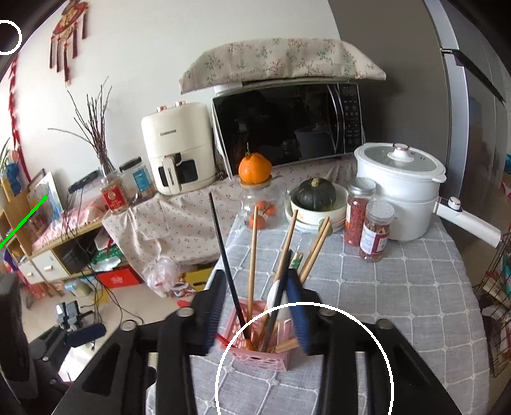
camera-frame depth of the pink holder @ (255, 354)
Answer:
179 millimetres
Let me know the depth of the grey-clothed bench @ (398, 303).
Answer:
265 millimetres
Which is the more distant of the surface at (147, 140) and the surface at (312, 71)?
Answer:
The surface at (147, 140)
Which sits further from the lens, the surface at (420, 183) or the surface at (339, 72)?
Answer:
The surface at (339, 72)
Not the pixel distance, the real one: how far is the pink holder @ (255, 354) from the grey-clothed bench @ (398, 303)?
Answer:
271 millimetres
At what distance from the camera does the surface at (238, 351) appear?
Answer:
185 millimetres
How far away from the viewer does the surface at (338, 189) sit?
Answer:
475 millimetres
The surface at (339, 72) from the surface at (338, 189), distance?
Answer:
347 millimetres
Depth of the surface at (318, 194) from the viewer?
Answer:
431 millimetres
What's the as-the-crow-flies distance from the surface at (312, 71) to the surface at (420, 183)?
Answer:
390 millimetres
